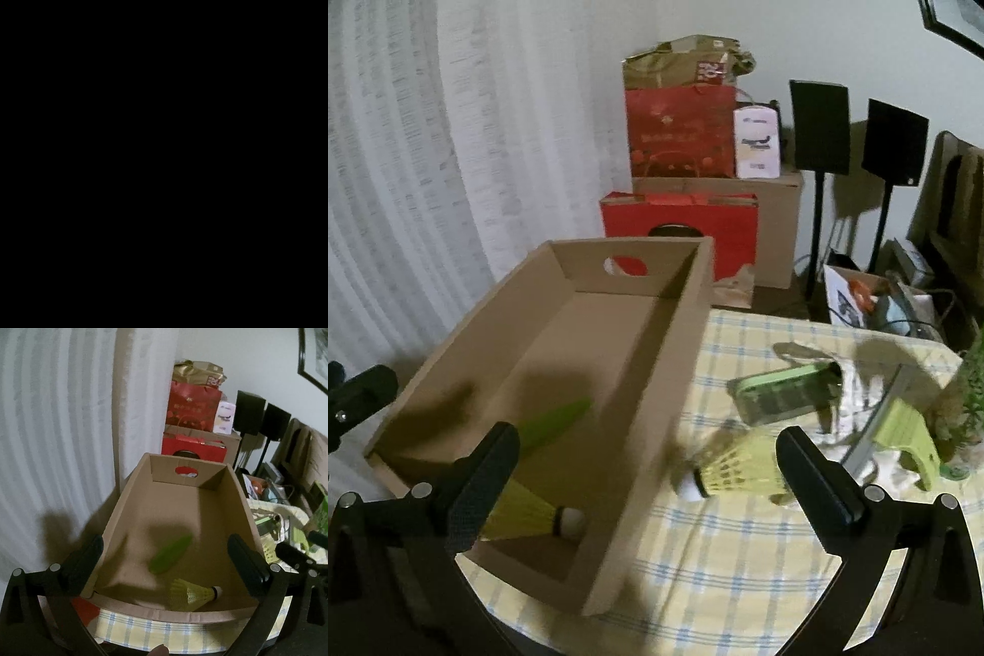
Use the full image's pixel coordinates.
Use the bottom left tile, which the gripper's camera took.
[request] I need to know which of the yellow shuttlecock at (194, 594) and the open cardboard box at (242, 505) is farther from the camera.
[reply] the open cardboard box
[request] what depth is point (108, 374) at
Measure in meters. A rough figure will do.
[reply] 0.20 m
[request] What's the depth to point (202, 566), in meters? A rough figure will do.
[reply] 0.26 m
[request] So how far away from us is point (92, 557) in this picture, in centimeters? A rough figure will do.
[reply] 9 cm
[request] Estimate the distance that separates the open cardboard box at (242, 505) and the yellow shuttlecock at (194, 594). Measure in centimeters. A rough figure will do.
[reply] 18 cm
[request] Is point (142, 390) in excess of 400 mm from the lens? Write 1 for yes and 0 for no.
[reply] 0
